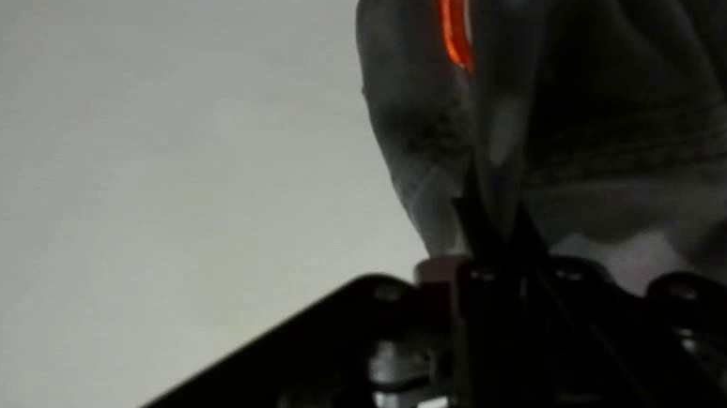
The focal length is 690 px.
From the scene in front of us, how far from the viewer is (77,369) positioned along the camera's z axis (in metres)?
0.80

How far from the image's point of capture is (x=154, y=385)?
0.77 m

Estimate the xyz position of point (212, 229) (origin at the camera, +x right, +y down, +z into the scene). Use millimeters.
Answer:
(-175, 29, 803)

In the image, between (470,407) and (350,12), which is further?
(350,12)

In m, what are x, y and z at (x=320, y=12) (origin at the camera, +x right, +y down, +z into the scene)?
(-0.052, -0.234, 0.832)

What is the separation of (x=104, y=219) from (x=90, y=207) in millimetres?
27

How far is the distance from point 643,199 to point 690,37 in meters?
0.04

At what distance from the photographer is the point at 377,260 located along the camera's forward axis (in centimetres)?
74.1

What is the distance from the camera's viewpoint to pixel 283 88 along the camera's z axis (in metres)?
0.82

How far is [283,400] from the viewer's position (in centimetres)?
9.6

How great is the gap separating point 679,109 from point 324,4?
0.73 metres

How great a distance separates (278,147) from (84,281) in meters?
0.28

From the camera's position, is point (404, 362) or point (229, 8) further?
point (229, 8)

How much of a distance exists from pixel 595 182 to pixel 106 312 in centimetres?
75.7

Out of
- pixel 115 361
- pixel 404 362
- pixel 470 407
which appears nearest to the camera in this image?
pixel 470 407

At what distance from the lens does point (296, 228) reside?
0.78 m

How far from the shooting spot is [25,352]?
2.699ft

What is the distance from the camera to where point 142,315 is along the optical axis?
79.7 centimetres

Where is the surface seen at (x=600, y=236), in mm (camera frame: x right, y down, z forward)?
(52, 7, 152)

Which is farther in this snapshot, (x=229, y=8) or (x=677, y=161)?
(x=229, y=8)

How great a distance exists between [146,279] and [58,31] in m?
0.39

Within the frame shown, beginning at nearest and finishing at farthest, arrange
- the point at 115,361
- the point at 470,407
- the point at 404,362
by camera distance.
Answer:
1. the point at 470,407
2. the point at 404,362
3. the point at 115,361

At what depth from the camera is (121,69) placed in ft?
2.93
